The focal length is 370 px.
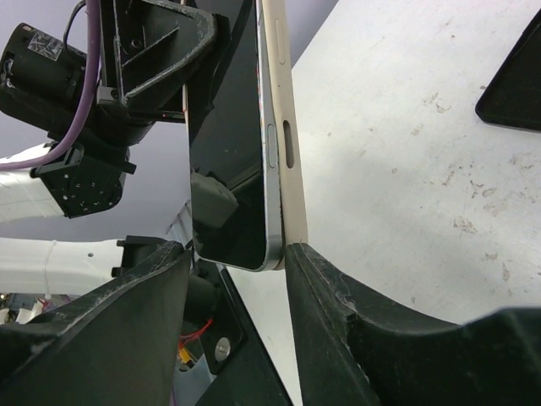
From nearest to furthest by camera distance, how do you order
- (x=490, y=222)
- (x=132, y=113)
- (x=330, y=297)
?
(x=330, y=297) < (x=132, y=113) < (x=490, y=222)

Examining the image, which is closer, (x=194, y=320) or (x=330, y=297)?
(x=330, y=297)

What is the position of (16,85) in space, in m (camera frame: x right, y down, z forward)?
(-0.191, -0.089, 0.260)

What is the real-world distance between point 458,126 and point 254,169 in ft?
0.939

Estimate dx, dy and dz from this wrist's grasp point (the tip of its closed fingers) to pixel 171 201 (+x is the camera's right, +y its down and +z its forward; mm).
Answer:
(-192, -21, 599)

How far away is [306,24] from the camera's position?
69.4cm

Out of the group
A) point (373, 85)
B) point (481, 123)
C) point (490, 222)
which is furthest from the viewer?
point (373, 85)

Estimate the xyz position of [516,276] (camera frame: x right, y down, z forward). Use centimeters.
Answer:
(17.2, 5.1, 26.8)

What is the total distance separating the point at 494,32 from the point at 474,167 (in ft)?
0.504

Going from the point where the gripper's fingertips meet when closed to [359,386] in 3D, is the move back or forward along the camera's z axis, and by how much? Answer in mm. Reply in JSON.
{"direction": "back", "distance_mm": 86}

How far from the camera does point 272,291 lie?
0.450 m

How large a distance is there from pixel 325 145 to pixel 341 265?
0.182 meters

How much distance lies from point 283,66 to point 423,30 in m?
0.391

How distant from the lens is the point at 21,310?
49.51 inches

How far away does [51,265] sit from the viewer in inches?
15.85

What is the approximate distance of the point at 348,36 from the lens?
23.01 inches

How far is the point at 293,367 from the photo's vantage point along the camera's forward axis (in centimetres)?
37.6

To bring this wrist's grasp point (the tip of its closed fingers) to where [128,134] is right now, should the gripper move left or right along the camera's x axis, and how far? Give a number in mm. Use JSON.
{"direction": "left", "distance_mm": 107}

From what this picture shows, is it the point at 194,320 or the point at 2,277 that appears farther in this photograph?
the point at 194,320

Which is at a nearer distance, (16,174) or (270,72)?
(270,72)

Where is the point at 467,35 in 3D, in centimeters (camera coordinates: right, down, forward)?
(20.8, -17.7, 40.1)

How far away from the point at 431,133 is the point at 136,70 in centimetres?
29.4

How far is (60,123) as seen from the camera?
0.942ft

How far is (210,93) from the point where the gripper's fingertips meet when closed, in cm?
7.8

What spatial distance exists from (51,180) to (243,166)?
242 mm

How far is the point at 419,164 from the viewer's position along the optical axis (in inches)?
14.72

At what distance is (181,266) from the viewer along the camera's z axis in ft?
0.428
